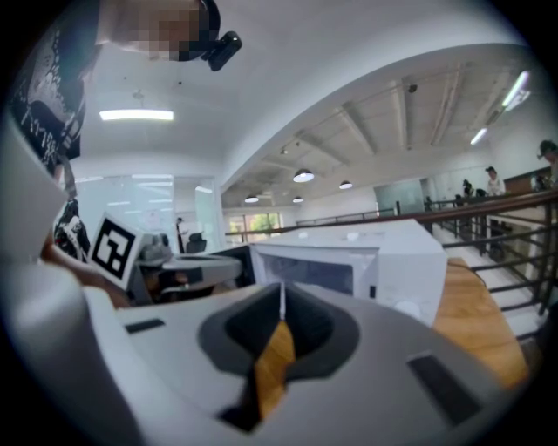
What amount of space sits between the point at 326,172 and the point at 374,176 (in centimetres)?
194.3

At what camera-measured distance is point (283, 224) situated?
553.9 centimetres

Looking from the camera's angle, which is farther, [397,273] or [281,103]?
[281,103]

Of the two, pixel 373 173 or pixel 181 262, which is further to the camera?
pixel 373 173

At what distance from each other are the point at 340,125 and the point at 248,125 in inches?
99.31

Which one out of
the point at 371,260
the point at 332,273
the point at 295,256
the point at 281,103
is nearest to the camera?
the point at 371,260

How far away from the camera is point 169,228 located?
226.4 centimetres

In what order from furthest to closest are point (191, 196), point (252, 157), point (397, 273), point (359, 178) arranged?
point (359, 178), point (191, 196), point (252, 157), point (397, 273)

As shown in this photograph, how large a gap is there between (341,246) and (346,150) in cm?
509.8

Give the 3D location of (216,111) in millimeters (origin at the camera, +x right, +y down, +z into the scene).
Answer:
(-1393, -2276, 2150)

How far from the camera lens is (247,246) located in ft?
1.238

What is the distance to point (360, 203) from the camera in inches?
180.47

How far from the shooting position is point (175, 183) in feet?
8.423

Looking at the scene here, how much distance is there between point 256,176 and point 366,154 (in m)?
4.473

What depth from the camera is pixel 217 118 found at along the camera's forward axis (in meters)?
2.379

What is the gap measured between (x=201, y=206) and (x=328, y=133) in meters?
3.982

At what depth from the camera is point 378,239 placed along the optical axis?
0.584 ft

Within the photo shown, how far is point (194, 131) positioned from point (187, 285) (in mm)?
3809

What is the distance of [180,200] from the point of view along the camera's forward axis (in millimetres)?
2731

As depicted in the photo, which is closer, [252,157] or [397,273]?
[397,273]

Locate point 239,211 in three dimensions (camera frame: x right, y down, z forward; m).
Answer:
(-1.699, -0.308, 5.028)

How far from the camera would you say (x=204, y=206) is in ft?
9.694

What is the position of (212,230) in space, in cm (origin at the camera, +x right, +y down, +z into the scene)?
(-165.9, 27.0, 288.4)
